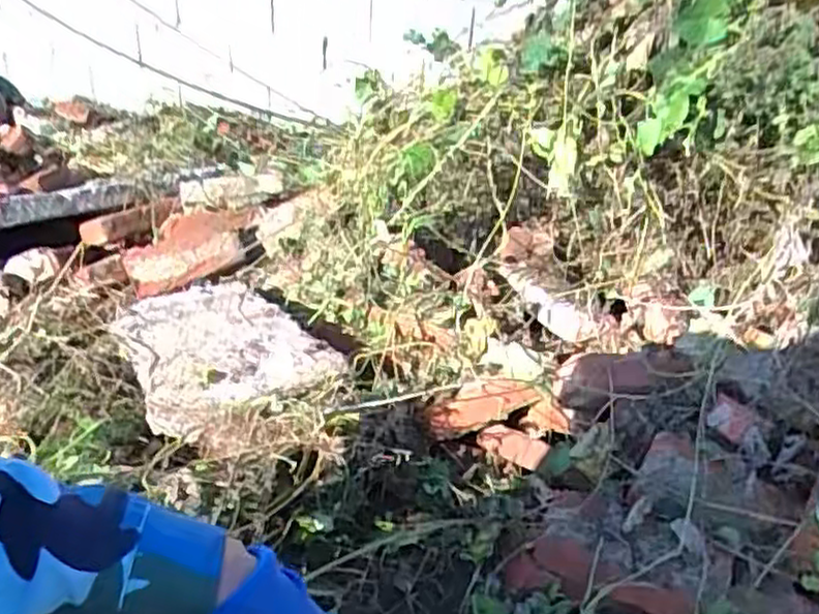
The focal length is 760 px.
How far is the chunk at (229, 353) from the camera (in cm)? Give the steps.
Edge pixels: (154, 433), (338, 351)
Physical size ≈ 34.3 cm
Size in pixels = √((338 - 154)² + (433 - 351)²) = 201 px
Distance = focal length × physical size / size in pixels = 760 × 34.3 / 201 = 129.7 cm
